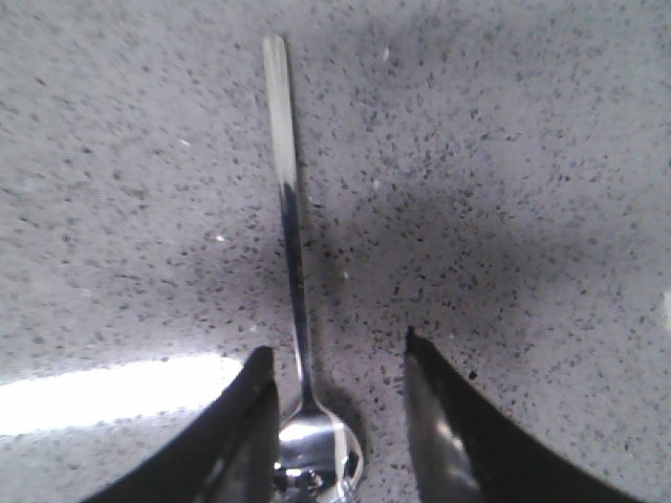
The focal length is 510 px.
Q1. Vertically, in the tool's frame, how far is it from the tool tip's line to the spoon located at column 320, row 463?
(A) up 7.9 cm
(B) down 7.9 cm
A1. (B) down 7.9 cm

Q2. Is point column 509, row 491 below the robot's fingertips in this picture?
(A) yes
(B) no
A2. (A) yes

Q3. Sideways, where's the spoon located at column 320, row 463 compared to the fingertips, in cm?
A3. left 0.8 cm

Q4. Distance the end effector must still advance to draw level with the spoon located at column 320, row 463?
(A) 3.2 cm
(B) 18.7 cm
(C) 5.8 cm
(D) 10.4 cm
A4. (C) 5.8 cm

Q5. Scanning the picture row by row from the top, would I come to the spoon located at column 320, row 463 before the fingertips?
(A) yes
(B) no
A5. (B) no

